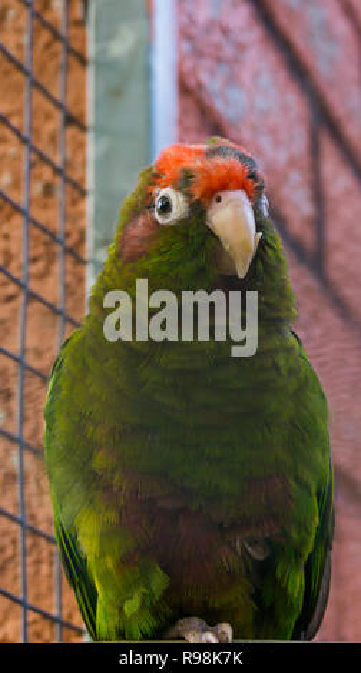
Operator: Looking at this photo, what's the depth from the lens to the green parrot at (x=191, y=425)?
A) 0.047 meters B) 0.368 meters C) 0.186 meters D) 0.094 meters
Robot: B)
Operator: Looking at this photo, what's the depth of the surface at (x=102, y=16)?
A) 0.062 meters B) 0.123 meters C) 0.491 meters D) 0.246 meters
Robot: C)
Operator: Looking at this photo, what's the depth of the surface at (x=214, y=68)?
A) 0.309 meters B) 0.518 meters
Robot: B)
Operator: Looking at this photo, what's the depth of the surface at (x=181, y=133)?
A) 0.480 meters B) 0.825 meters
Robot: A)
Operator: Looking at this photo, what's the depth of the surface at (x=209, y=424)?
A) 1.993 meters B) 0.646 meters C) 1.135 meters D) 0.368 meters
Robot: D)
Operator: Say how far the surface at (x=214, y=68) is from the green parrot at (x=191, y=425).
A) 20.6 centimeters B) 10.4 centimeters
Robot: A)
